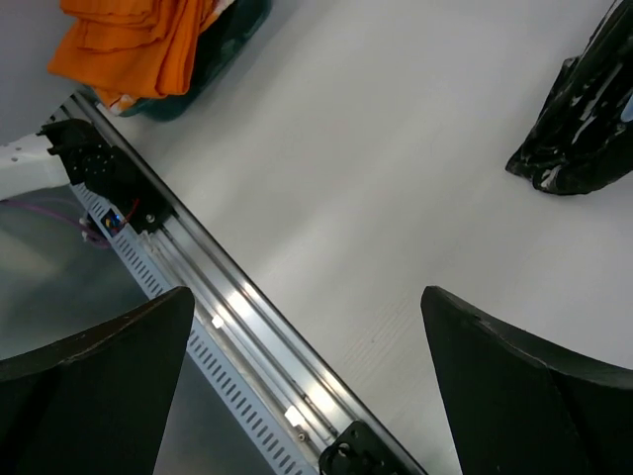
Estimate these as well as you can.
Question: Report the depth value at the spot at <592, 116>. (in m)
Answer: 0.370 m

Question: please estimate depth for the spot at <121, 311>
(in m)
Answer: 0.594 m

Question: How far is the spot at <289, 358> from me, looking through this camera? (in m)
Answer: 0.489 m

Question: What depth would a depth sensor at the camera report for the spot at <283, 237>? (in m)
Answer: 0.539 m

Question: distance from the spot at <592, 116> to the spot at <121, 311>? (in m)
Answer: 0.652 m

